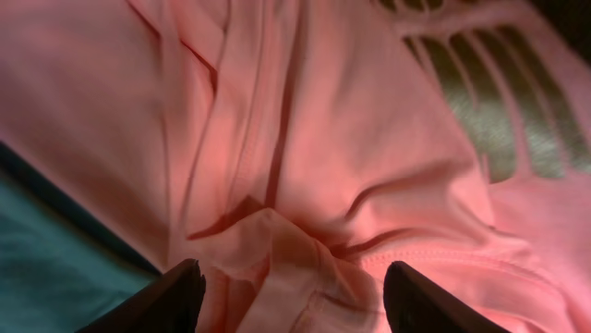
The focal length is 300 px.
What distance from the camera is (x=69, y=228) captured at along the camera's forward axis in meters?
0.128

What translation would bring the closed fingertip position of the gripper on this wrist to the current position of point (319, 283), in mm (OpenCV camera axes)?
(11, 10, 20)

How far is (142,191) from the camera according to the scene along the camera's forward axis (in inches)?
5.15

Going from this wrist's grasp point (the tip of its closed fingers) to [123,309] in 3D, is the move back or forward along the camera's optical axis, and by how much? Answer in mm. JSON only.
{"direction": "back", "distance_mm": 33}

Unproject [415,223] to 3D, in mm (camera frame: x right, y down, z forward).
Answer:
(48, 22, 116)

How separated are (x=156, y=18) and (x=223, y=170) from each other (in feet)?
0.247

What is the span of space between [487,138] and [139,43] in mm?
154

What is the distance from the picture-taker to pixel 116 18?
0.137 m

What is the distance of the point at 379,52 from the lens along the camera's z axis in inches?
4.75

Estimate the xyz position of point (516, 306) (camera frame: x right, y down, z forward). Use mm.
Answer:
(88, 55, 116)

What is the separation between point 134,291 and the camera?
0.125 meters

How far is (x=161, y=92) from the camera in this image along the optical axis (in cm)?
13.2

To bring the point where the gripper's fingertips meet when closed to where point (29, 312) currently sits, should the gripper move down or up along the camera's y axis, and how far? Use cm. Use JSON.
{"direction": "down", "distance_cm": 2.7}

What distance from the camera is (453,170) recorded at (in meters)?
0.113

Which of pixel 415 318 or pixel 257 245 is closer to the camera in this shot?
pixel 415 318

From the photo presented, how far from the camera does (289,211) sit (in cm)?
12.1

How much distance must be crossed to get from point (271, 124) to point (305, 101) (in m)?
0.016

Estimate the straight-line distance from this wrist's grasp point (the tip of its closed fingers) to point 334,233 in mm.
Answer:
31

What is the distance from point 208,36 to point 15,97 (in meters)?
0.094

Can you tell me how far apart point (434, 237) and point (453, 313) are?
0.192 ft

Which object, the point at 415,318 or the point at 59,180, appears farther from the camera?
the point at 59,180

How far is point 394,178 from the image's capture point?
4.67 inches

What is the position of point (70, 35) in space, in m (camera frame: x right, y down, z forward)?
(-0.104, -0.061, 0.138)

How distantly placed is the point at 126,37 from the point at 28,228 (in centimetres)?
9.4
